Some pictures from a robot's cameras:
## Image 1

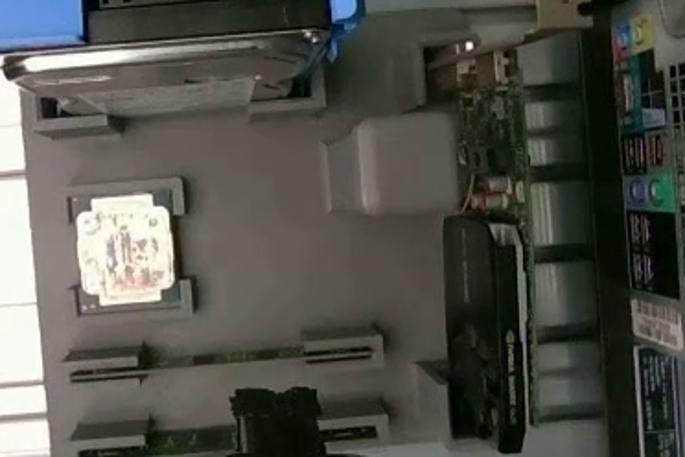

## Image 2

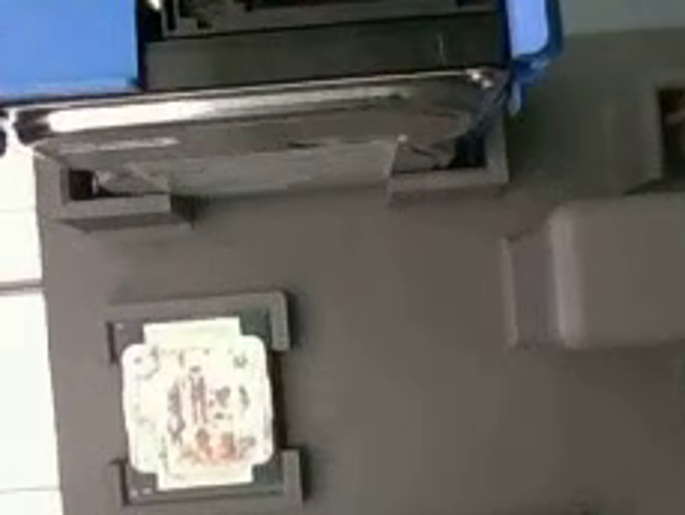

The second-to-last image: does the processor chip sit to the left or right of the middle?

left

